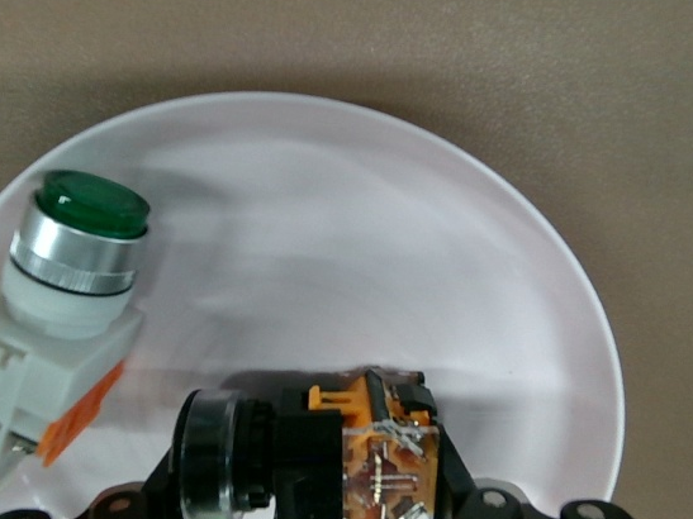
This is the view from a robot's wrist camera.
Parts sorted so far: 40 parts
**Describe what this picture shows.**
A pale, round plate on a brown surface holds a white part with a green cap and a silver ring, and a black part with a see-through orange section is at the bottom of the view.

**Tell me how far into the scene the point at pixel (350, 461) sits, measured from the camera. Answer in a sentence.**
In camera coordinates, the point at pixel (350, 461) has a depth of 12.3 centimeters.

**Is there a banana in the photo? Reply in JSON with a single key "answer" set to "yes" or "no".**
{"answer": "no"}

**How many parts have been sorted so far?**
40 parts have been sorted so far.

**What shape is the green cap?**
The green cap is round, like a short disc.

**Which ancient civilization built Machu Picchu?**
Machu Picchu was built by the Inca.

